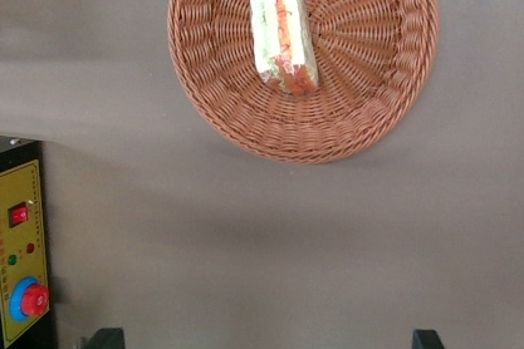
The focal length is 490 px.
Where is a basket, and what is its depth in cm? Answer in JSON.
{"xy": [380, 62], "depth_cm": 56.8}
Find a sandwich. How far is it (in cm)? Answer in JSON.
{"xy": [280, 24], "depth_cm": 48.1}
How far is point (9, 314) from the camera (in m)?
0.611
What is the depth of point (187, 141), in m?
0.629
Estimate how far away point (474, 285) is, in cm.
64.5
